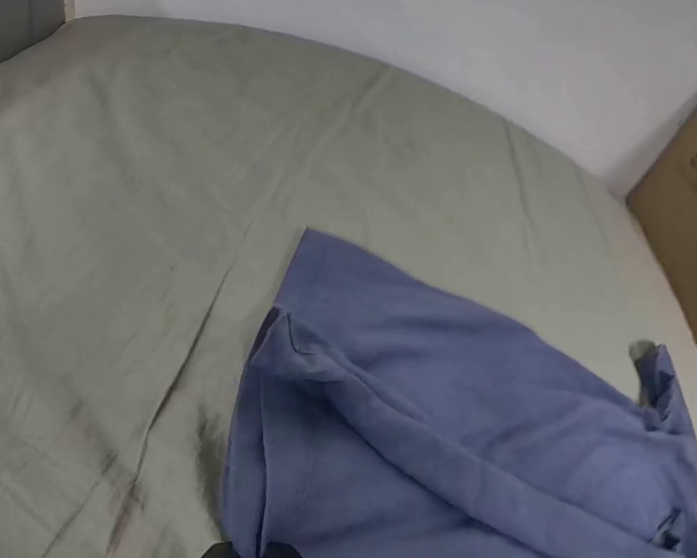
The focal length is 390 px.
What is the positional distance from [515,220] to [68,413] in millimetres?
526

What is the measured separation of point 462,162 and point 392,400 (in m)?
0.445

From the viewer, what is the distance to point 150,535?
144mm

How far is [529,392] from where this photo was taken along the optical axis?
0.844 ft

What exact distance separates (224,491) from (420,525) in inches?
4.11

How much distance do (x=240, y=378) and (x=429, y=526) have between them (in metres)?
0.132

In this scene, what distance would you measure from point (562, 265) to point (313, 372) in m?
0.425

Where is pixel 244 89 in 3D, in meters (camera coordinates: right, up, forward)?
(-0.123, 0.260, 0.487)

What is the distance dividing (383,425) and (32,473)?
18.9 centimetres

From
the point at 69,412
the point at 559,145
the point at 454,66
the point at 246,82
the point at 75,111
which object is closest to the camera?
the point at 69,412

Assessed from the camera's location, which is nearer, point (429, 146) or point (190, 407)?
point (190, 407)

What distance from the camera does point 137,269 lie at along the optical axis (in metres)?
0.243

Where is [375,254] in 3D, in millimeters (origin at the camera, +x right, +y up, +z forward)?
(23, 21, 333)

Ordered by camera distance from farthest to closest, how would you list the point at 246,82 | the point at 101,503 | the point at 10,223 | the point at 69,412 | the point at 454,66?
the point at 454,66
the point at 246,82
the point at 10,223
the point at 69,412
the point at 101,503

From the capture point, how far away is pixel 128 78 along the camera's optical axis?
441 millimetres

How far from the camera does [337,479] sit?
17.3cm

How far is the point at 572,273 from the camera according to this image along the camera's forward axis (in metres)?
0.486

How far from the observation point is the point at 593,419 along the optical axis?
266mm

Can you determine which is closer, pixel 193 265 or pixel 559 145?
pixel 193 265

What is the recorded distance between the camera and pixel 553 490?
0.212m

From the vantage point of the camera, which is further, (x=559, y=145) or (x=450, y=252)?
(x=559, y=145)

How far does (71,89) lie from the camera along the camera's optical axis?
39.6 centimetres

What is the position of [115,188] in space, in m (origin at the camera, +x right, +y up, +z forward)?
(-0.188, 0.086, 0.289)
